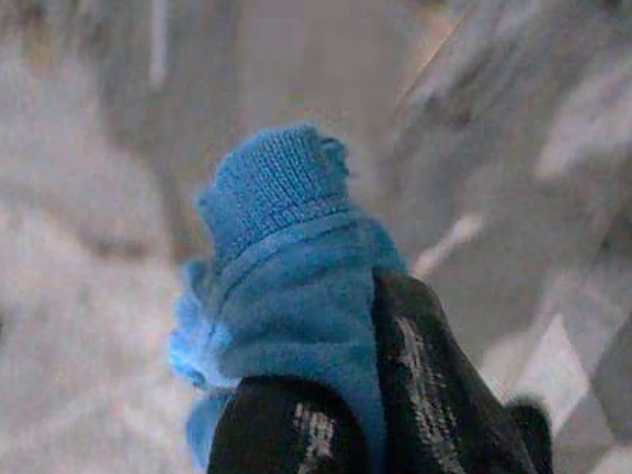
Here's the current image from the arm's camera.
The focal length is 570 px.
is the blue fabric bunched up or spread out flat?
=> bunched up
What's the distance to the spot at pixel (0, 239) from the camera position in m? Number only.
=> 0.627
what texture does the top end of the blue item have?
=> ribbed, with fine ridges
How long would a straight line from the spot at pixel (34, 197) to the bright blue knitted cloth located at (283, 258) be in m? Number only.
=> 0.641
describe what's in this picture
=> Black gripper fingers with worn greyish marks are holding a bunched-up blue fabric item with a ribbed end, against a blurry grey background.
Depth of the bright blue knitted cloth located at (283, 258) from the viewer in m? Number only.
=> 0.081
